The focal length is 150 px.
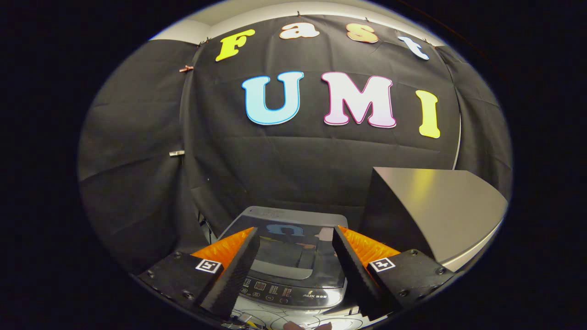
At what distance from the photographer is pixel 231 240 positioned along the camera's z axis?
113mm

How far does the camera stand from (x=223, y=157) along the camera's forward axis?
2.694 feet

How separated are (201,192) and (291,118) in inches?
33.08

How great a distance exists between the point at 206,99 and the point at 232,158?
48.7cm

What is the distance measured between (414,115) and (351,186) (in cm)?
54.8

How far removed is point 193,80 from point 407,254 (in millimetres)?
1303

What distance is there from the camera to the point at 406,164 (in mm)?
622

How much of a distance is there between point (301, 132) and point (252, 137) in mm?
256

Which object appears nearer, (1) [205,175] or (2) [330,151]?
(2) [330,151]

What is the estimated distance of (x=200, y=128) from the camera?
2.586 ft

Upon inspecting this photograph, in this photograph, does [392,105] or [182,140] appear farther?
[182,140]

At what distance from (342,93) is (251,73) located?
503 mm

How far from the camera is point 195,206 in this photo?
925 mm

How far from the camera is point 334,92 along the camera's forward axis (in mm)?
589

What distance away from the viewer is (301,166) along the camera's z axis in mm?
736

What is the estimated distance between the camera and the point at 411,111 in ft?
1.754

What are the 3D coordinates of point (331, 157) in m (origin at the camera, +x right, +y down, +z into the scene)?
(0.157, -0.073, 0.691)

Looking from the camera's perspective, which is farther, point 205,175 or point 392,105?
point 205,175

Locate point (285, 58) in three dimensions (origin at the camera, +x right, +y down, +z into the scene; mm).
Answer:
(-64, -672, 565)

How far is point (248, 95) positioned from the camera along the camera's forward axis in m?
0.665

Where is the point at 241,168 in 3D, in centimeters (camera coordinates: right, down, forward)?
(-31.9, -1.4, 81.1)
